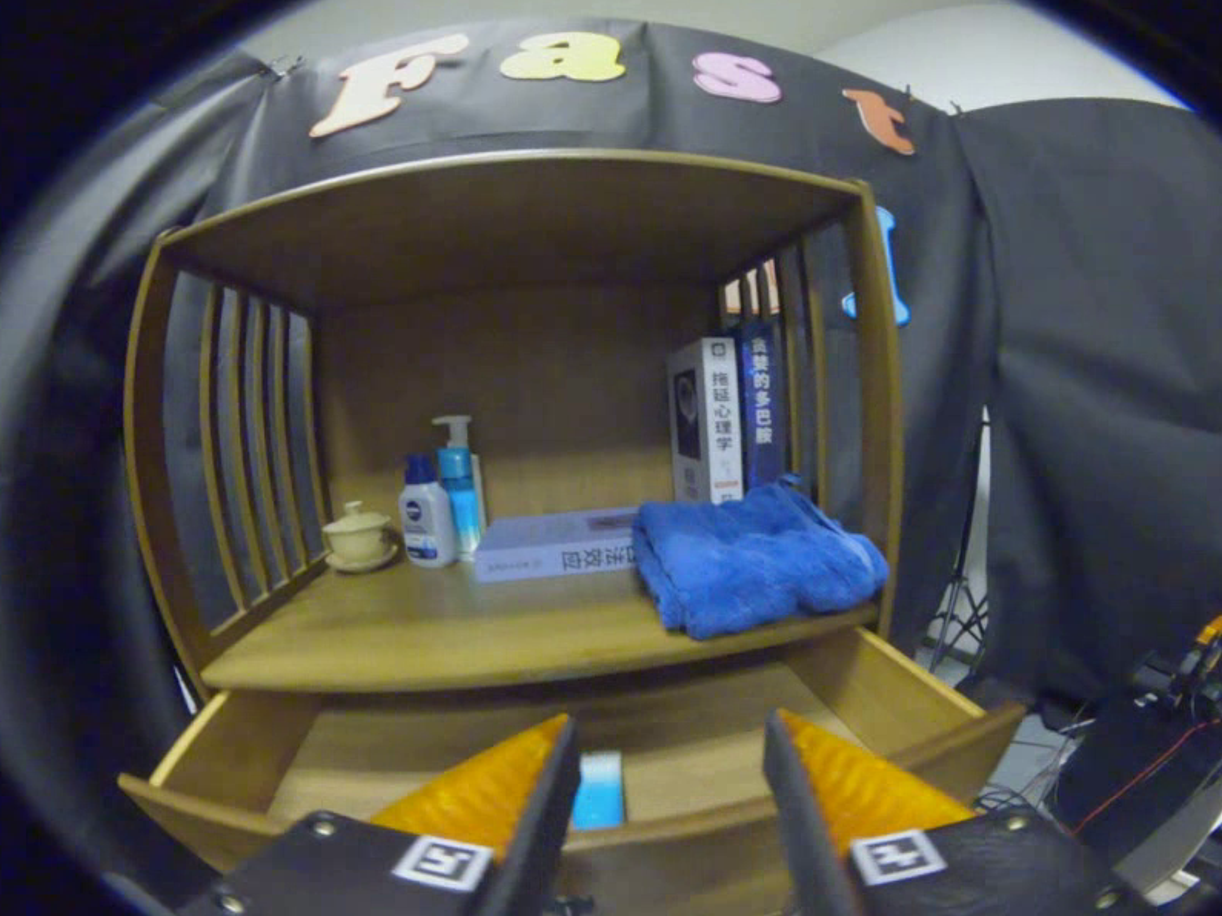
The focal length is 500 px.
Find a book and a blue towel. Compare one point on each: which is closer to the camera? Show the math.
Book: pixel (703, 400), depth ≈ 47.3 cm
Blue towel: pixel (750, 561), depth ≈ 32.4 cm
Comparison: 32.4 < 47.3
Closer: blue towel
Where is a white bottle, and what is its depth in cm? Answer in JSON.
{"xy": [423, 500], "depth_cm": 48.1}
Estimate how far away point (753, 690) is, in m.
0.43
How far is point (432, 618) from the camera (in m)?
0.37
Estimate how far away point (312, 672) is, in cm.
26.5
